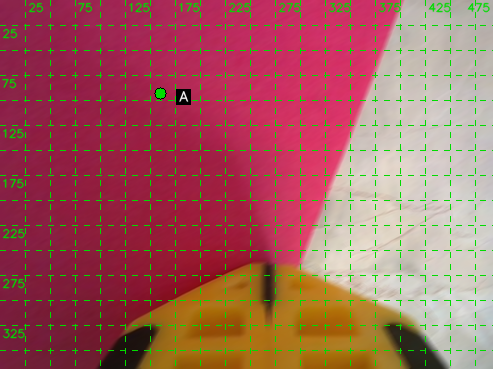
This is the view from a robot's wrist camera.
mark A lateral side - Left.
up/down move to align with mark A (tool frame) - Up 52 mm.
